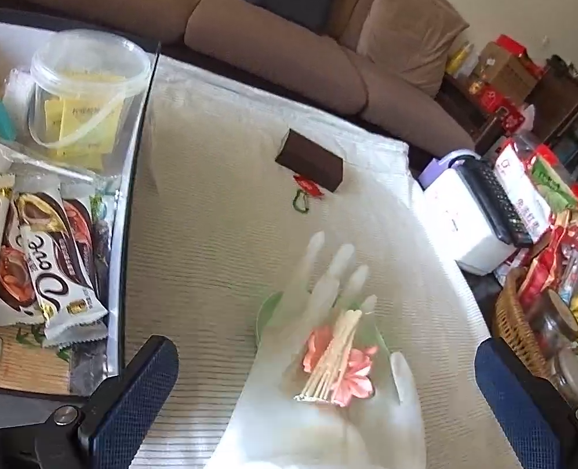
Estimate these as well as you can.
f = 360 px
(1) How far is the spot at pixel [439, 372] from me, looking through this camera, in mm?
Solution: Around 362 mm.
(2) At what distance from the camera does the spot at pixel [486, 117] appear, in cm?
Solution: 139.3 cm, roughly.
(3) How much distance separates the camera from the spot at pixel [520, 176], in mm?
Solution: 530 mm.
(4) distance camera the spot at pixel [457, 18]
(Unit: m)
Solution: 1.428 m.
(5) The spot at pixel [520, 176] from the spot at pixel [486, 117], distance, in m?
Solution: Close to 1.081 m.
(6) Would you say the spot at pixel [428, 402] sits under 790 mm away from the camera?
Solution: Yes.
